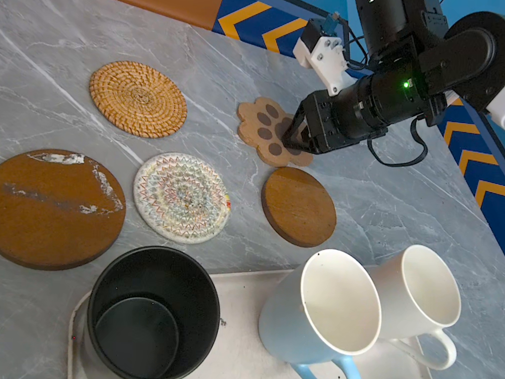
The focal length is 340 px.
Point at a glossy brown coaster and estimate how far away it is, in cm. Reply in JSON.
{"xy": [50, 202], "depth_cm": 29.3}
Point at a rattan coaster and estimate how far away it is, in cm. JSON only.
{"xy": [140, 100], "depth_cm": 39.8}
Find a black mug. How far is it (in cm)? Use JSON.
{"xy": [150, 331], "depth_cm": 29.0}
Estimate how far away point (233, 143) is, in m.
0.448
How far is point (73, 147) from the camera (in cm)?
33.7
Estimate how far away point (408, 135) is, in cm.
70.4
